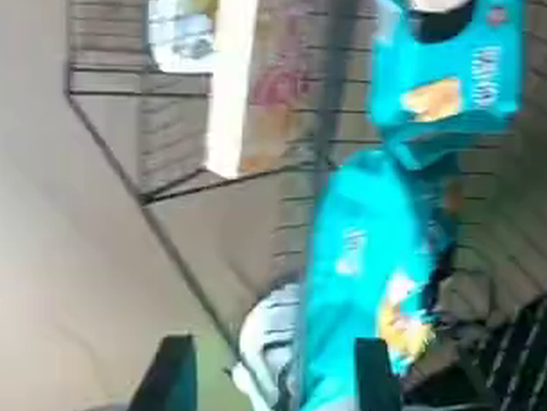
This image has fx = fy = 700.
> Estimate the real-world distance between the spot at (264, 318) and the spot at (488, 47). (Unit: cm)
55.9 centimetres
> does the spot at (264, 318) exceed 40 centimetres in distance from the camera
yes
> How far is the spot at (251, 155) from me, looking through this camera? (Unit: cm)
43.5 centimetres
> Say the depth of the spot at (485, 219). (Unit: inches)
30.7 inches
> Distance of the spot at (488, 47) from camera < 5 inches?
no
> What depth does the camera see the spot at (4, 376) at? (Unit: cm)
73.2 centimetres
